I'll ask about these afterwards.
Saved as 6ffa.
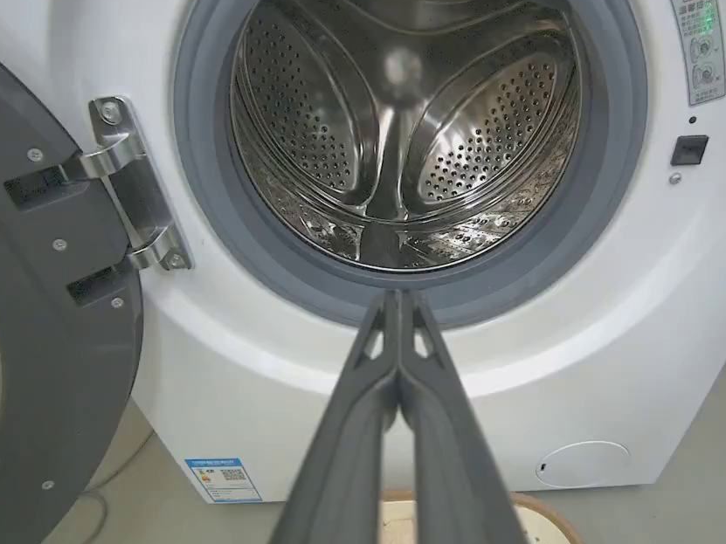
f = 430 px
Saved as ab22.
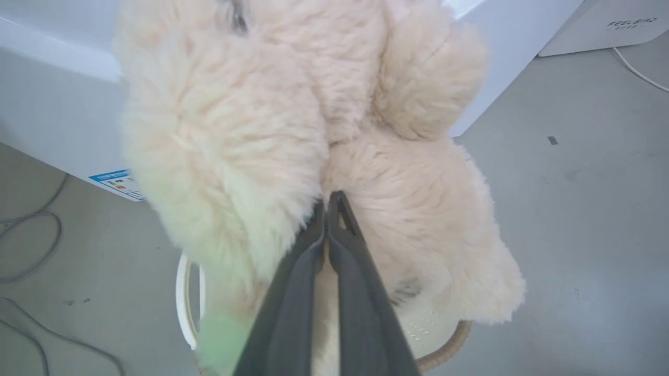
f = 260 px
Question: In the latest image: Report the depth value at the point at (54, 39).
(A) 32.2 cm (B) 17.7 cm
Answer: (B)

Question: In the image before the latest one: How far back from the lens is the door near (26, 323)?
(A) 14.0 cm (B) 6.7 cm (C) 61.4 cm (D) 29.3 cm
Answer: (D)

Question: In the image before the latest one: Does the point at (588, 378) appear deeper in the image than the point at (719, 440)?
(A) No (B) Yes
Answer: (A)

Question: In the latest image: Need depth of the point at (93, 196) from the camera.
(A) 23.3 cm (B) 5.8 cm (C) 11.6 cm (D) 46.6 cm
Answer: (D)

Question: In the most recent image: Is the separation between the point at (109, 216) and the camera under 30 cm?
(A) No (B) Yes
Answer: (A)

